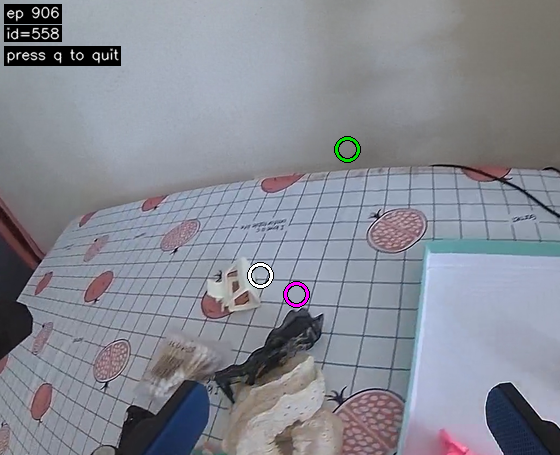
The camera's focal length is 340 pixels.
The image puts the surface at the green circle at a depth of fifty-four centimetres.
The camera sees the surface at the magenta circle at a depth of thirty-three centimetres.
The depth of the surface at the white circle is thirty-seven centimetres.
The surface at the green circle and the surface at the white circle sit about twenty-eight centimetres from each other.
